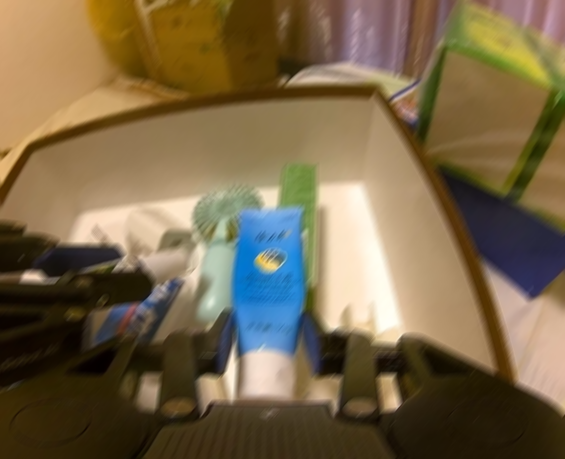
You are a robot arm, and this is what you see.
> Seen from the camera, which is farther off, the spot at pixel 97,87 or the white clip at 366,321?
spot at pixel 97,87
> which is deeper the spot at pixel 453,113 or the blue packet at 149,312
blue packet at 149,312
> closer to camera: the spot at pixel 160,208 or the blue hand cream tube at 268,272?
blue hand cream tube at 268,272
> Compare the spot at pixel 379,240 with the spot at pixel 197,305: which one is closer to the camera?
spot at pixel 197,305
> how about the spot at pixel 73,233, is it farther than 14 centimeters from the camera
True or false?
true
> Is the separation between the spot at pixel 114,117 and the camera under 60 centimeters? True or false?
true
